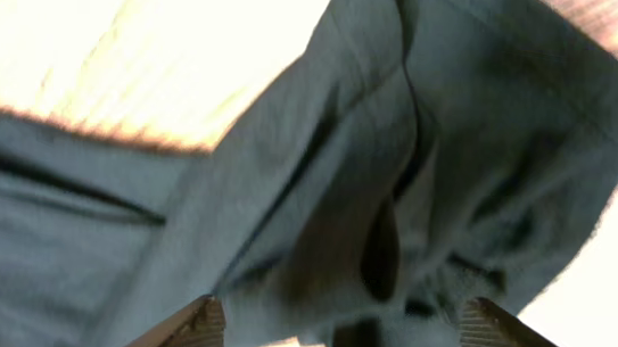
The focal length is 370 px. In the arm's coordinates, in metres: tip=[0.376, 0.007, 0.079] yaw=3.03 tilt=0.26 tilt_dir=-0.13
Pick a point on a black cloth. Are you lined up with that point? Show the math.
Black cloth: pixel (396, 193)
Spot straight below the gripper: (385, 195)
Error right in the picture ≈ 0.004 m
Error up in the picture ≈ -0.001 m
Picture right, in the arm's axes = (cos(yaw), sin(yaw)) = (cos(3.03), sin(3.03)) = (-0.994, 0.111)
Picture up, in the arm's axes = (-sin(yaw), cos(yaw)) = (-0.111, -0.994)
Move = error right * picture right + error up * picture up = 0.004 * (-0.994, 0.111) + (-0.001) * (-0.111, -0.994) = (-0.004, 0.001) m
Target = tip + move = (0.376, 0.007) + (-0.004, 0.001) = (0.372, 0.008) m
Length of the move = sqrt((-0.004)^2 + 0.001^2) = 0.004 m
Lined up (within 0.02 m)? 0.004 < 0.02, so yes
